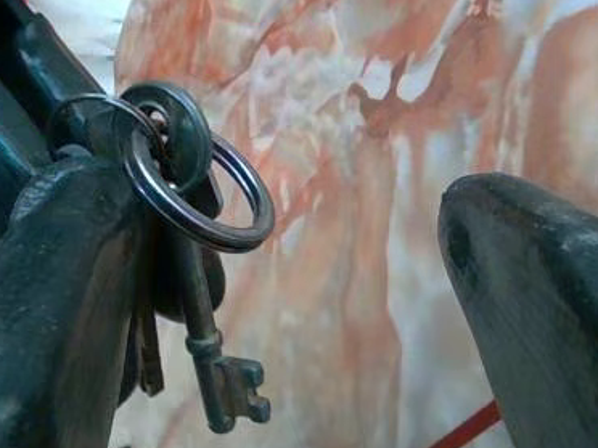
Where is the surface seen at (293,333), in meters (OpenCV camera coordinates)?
(-0.004, 0.064, 0.389)

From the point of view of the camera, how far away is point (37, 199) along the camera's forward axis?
0.074 m

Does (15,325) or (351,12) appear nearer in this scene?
(15,325)

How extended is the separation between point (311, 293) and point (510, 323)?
29.2cm

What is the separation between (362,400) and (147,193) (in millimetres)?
251

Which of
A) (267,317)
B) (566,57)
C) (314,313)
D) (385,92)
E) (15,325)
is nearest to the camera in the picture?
(15,325)

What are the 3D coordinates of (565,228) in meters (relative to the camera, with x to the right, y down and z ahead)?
(0.030, 0.000, 0.072)

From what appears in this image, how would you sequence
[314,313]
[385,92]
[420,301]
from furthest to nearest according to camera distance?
[314,313]
[385,92]
[420,301]

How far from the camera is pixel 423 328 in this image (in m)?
0.283

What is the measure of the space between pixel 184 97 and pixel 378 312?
228mm

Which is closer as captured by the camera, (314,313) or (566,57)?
(566,57)

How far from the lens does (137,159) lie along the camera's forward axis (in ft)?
0.305

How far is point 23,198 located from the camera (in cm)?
7.6

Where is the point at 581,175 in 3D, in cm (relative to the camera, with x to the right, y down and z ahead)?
(9.5, -1.7, 21.7)

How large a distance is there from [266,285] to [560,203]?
13.98 inches

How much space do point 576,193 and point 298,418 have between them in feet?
0.716

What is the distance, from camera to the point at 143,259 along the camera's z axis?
0.090 metres

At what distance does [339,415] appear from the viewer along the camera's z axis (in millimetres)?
336

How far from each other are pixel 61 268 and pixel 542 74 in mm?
214

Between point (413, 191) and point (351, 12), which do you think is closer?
point (413, 191)

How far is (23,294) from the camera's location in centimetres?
6.0

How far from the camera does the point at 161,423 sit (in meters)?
0.598

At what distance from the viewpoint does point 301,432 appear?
1.210ft
